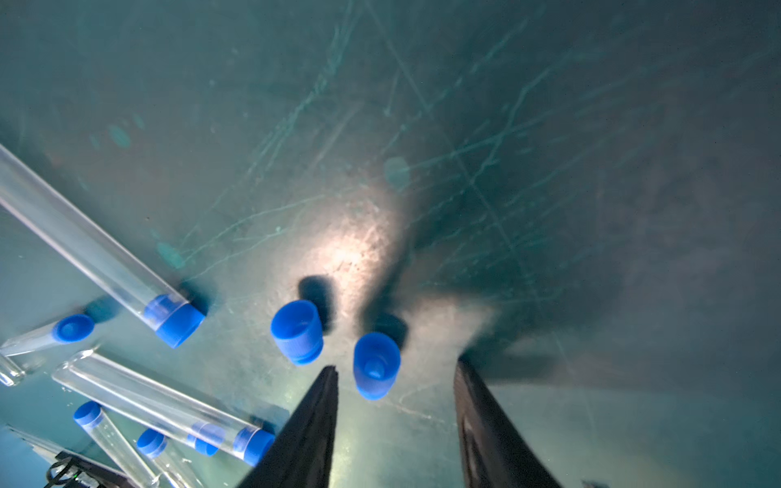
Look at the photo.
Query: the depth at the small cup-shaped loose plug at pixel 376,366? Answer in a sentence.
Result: The camera is separated from the small cup-shaped loose plug at pixel 376,366 by 8.8cm.
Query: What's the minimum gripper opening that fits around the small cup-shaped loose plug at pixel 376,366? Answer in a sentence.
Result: From the image, the width of the small cup-shaped loose plug at pixel 376,366 is estimated at 1.5cm.
